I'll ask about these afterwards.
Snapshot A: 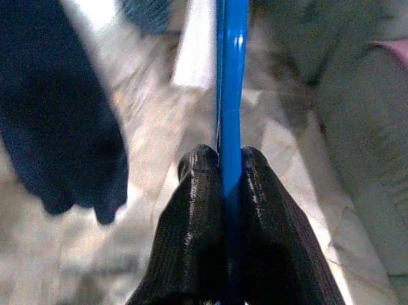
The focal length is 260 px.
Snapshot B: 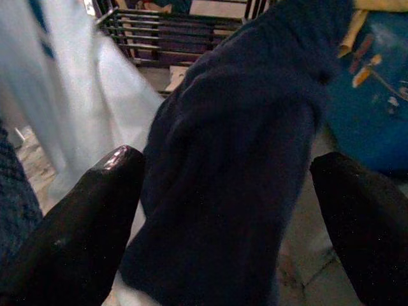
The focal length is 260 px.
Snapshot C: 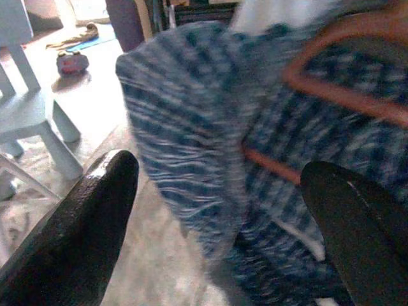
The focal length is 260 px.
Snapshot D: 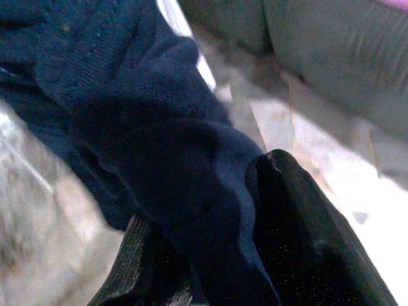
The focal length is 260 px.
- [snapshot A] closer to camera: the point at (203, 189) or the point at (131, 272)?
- the point at (203, 189)
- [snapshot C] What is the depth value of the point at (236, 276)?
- 25.3 cm
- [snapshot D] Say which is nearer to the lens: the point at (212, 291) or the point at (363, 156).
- the point at (212, 291)
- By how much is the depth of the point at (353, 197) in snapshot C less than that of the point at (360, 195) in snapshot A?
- 68.9 cm
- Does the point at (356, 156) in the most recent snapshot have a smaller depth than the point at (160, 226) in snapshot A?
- no
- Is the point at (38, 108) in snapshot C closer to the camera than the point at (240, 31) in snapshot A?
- no
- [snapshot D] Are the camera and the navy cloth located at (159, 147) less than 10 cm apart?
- yes
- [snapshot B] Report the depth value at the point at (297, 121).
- 9.9 cm
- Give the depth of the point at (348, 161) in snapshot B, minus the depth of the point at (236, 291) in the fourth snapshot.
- 2.5 cm
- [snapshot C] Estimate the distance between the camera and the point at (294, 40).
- 13.4 cm
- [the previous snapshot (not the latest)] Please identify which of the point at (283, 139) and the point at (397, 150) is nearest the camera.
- the point at (397, 150)
